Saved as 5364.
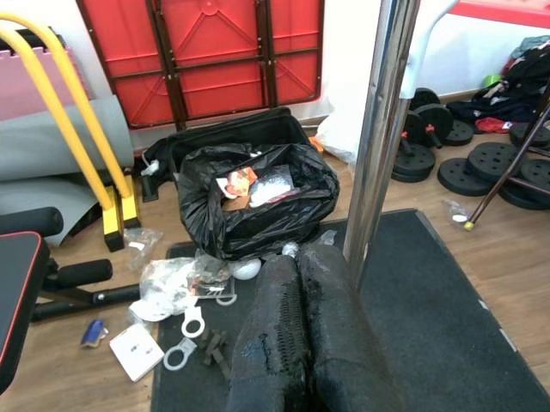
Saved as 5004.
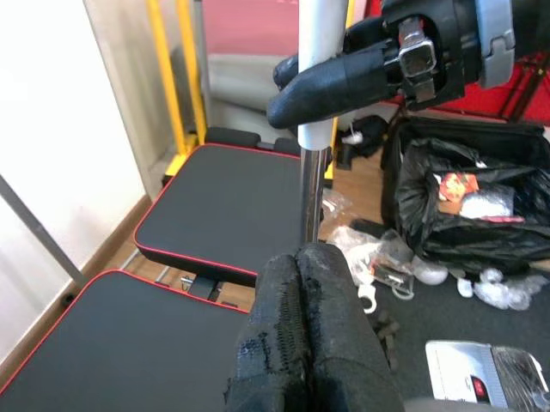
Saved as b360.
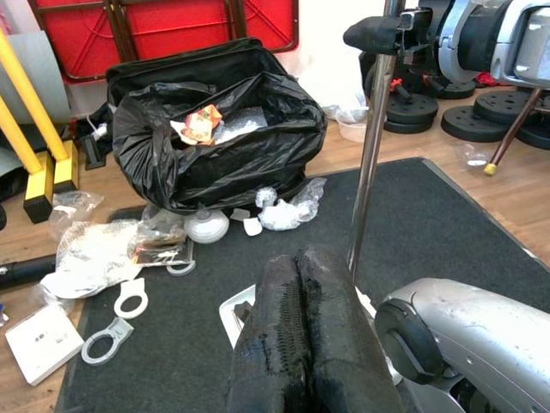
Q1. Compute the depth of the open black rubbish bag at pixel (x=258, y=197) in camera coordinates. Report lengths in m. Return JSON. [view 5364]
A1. {"answer_m": 1.196}

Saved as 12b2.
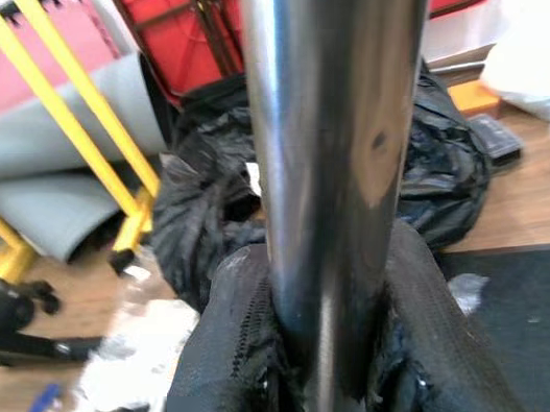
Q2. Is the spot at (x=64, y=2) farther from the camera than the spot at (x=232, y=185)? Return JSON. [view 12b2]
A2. {"answer": true}

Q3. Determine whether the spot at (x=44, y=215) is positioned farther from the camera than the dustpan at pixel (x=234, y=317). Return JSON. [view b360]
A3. {"answer": true}

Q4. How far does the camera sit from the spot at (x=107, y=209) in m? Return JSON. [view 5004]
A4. {"answer_m": 1.057}

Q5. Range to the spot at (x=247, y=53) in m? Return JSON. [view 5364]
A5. {"answer_m": 1.375}

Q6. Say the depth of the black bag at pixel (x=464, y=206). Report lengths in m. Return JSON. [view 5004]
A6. {"answer_m": 1.099}

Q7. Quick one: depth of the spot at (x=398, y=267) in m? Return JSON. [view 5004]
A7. {"answer_m": 1.045}

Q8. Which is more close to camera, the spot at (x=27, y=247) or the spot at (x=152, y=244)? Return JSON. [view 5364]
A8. {"answer": "spot at (x=27, y=247)"}

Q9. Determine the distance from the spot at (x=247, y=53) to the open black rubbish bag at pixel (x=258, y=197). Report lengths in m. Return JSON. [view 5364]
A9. {"answer_m": 0.607}

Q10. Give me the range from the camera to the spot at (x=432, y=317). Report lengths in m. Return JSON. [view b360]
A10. {"answer_m": 0.328}

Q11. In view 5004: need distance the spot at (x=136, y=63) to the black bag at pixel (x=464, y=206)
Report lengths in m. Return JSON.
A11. {"answer_m": 1.184}

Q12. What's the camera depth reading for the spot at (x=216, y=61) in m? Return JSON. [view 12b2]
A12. {"answer_m": 1.087}

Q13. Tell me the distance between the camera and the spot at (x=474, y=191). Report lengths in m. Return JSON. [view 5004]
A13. {"answer_m": 1.122}

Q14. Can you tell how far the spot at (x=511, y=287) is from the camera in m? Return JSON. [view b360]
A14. {"answer_m": 0.711}

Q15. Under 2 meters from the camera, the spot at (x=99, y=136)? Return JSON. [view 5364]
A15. {"answer": true}

